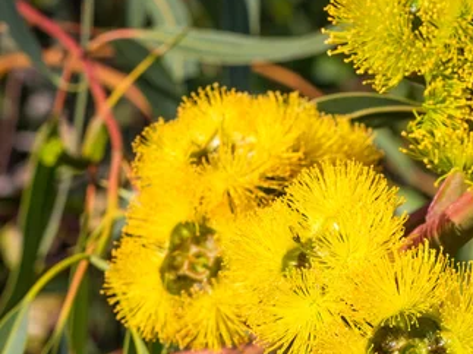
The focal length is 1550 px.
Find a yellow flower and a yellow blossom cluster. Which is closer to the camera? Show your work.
Yellow flower: pixel (242, 145), depth: about 51.9 cm
Yellow blossom cluster: pixel (309, 272), depth: about 45.4 cm
Comparison: 45.4 < 51.9
Closer: yellow blossom cluster
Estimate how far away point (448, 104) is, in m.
0.44
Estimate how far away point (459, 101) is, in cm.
43.4
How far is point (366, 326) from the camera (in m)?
0.44
